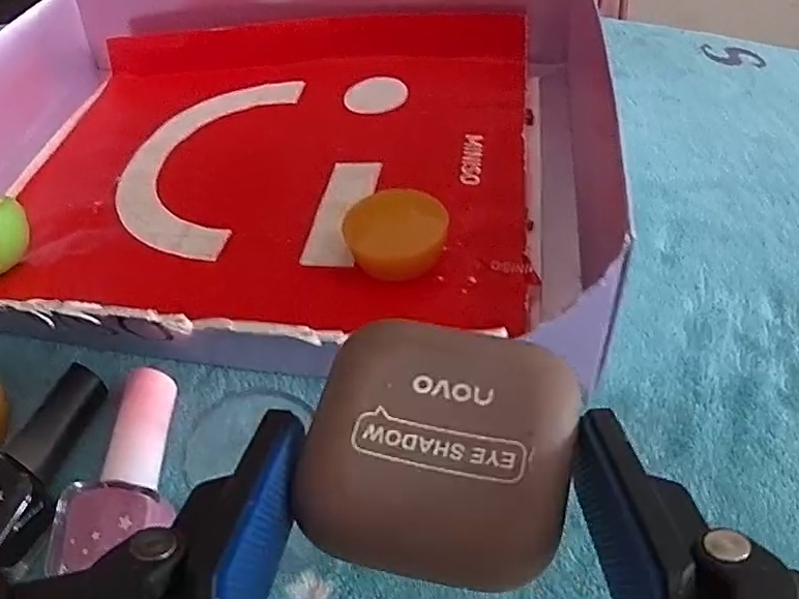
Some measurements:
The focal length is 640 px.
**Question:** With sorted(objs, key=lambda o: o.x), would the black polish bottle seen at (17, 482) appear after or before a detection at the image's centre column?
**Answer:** Before.

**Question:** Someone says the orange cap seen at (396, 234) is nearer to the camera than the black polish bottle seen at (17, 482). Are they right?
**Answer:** No.

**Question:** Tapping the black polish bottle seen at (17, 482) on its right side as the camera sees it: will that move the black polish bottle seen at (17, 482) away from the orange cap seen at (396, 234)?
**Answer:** Yes.

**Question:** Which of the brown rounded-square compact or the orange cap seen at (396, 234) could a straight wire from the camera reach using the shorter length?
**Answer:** The brown rounded-square compact.

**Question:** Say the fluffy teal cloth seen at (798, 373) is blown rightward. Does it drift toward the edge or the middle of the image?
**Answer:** The edge.

